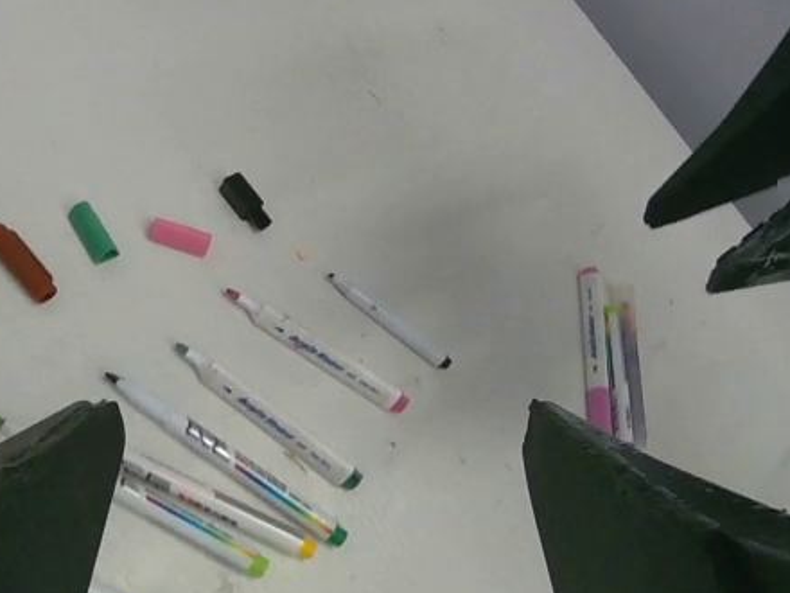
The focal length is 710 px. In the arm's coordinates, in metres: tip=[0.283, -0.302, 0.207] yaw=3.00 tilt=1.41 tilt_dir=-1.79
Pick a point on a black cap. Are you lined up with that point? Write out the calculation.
Black cap: at (236, 187)
Spot straight below the gripper: (145, 573)
Gap right in the image ≈ 0.019 m
Gap up in the image ≈ 0.203 m
Image right, in the arm's axes = (cos(yaw), sin(yaw)) = (cos(3.00), sin(3.00)) = (-0.990, 0.141)
Image up, in the arm's axes = (-sin(yaw), cos(yaw)) = (-0.141, -0.990)
Move = gap right × image right + gap up × image up = 0.019 × (-0.990, 0.141) + 0.203 × (-0.141, -0.990) = (-0.047, -0.198) m
New position = tip + move = (0.283, -0.302) + (-0.047, -0.198) = (0.236, -0.500) m
Distance to move = √((-0.047)² + (-0.198)²) = 0.204 m
Lined up (within 0.02 m)? 0.204 ≥ 0.02, so no
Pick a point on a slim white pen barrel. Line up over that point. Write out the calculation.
Slim white pen barrel: at (216, 505)
Spot straight below the gripper: (145, 573)
Gap right in the image ≈ 0.025 m
Gap up in the image ≈ 0.029 m
Image right, in the arm's axes = (cos(yaw), sin(yaw)) = (cos(3.00), sin(3.00)) = (-0.990, 0.141)
Image up, in the arm's axes = (-sin(yaw), cos(yaw)) = (-0.141, -0.990)
Move = gap right × image right + gap up × image up = 0.025 × (-0.990, 0.141) + 0.029 × (-0.141, -0.990) = (-0.029, -0.025) m
New position = tip + move = (0.283, -0.302) + (-0.029, -0.025) = (0.254, -0.327) m
Distance to move = √((-0.029)² + (-0.025)²) = 0.038 m
Already lined up (within 0.02 m)? 0.038 ≥ 0.02, so no
